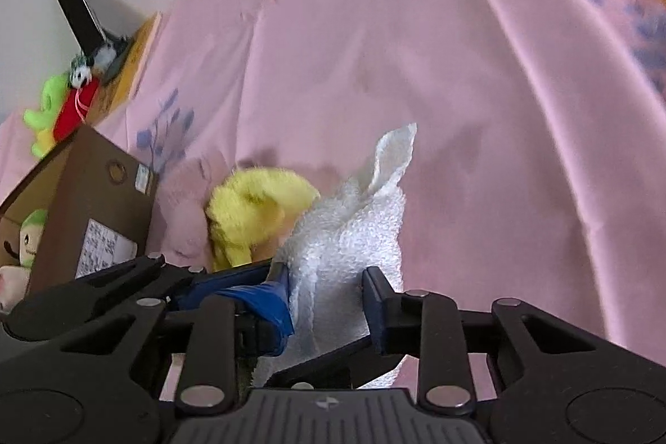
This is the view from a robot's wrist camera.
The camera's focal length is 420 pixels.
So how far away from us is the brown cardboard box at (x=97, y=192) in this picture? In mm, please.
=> 366
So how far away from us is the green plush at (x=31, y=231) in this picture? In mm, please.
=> 451
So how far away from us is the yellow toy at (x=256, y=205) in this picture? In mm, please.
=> 276
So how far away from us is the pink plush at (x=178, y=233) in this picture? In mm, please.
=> 262
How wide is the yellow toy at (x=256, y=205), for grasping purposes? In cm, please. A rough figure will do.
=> 7
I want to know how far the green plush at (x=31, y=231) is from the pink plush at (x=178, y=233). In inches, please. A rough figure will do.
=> 14
